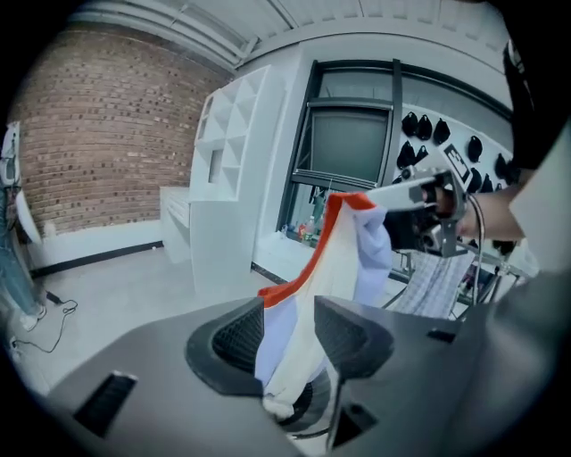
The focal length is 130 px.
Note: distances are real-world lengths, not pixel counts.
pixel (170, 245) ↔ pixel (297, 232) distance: 54.4 inches
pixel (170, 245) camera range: 43.2 inches
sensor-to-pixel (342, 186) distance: 44.5 inches
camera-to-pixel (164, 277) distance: 38.0 inches
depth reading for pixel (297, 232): 62.7 inches
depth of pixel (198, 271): 32.4 inches
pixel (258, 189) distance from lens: 43.2 inches
